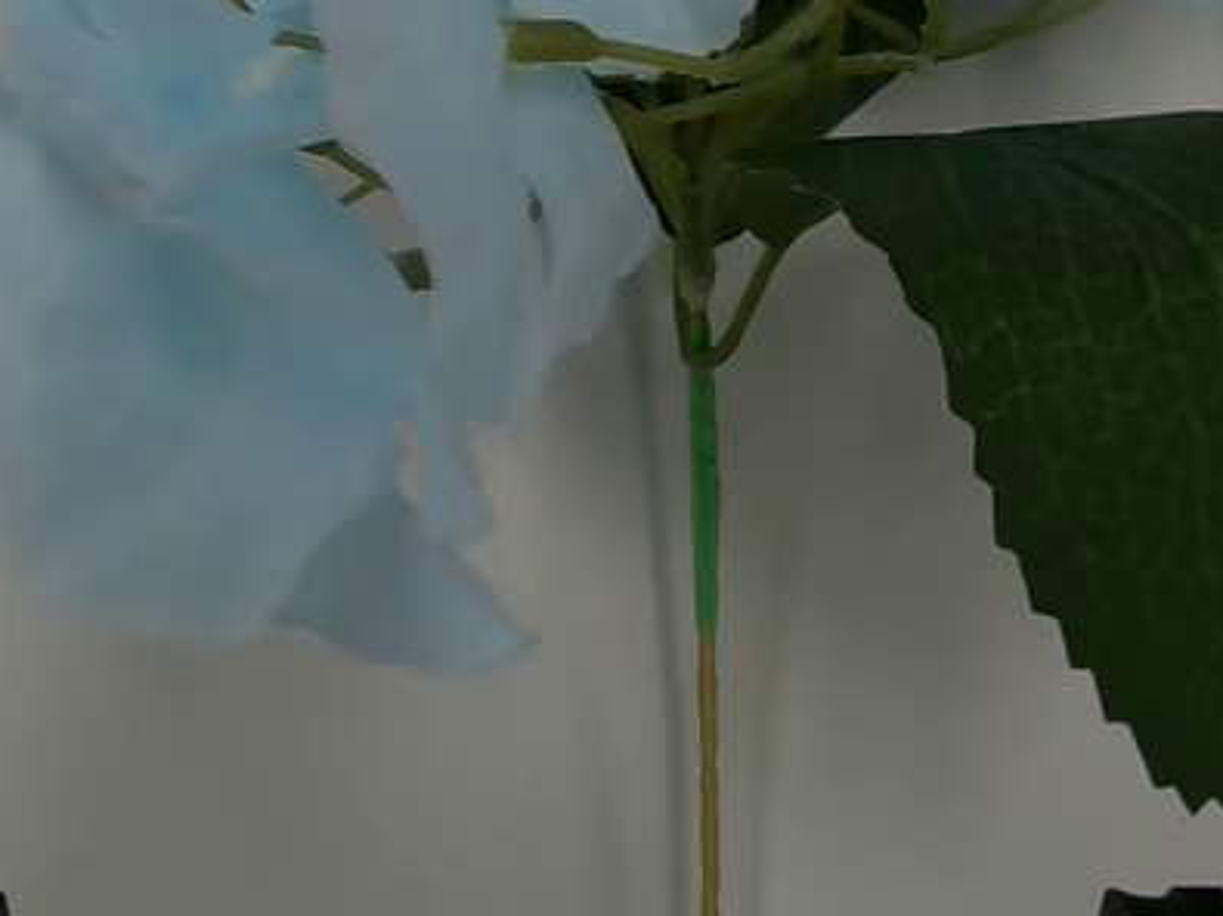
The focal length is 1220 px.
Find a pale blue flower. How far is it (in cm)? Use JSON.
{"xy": [230, 406], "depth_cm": 9.1}
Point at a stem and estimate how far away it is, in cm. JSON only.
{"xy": [698, 388], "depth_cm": 16.8}
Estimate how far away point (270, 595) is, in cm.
9.0
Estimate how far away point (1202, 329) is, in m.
0.10
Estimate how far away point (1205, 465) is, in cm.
9.8
